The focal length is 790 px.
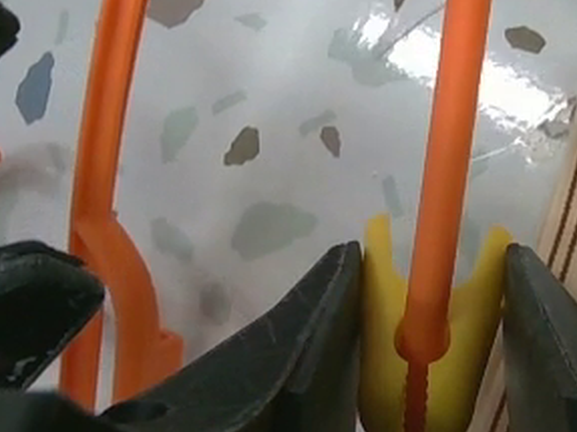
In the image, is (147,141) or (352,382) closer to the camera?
(352,382)

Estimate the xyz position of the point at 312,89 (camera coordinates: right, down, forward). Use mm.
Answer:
(7, -33, 210)

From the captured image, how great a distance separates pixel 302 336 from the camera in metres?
0.10

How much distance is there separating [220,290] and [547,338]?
0.436ft

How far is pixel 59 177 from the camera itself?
0.24 metres

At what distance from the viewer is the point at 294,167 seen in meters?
0.21

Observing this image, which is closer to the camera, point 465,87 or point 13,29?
point 465,87

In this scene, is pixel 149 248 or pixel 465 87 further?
pixel 149 248

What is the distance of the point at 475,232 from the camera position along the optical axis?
18.7 centimetres

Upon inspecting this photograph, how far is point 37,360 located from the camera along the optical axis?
0.341 feet

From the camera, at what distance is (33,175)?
248mm

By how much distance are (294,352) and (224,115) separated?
135 mm

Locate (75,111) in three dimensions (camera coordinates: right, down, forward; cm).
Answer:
(-6.1, -3.1, 24.4)

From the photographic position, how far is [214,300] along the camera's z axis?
0.22 meters

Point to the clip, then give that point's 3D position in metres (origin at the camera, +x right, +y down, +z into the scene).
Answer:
(429,360), at (0.022, 0.022, 0.122)

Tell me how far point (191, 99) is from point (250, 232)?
42mm

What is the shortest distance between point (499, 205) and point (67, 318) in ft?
0.37

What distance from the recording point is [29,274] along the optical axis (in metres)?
0.10
